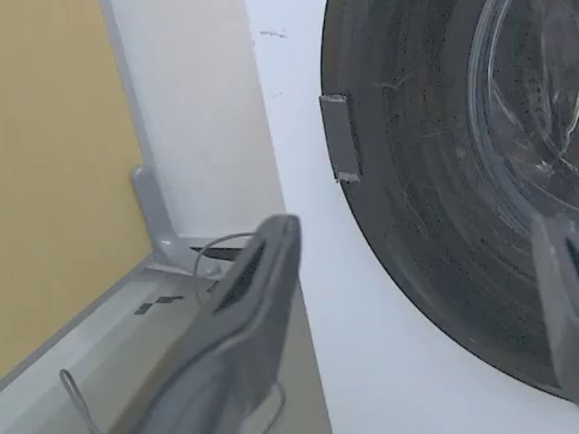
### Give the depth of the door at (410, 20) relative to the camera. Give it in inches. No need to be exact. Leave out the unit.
14

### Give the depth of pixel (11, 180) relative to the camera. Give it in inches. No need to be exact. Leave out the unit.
37

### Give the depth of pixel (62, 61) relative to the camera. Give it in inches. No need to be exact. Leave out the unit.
39

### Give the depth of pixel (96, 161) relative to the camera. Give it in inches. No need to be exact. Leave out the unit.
43

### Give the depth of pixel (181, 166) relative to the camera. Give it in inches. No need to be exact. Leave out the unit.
47

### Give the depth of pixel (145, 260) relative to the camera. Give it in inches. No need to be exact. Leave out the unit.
48

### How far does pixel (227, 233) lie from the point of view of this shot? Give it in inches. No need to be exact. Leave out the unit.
49

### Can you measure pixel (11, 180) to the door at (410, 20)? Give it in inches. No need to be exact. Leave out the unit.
30

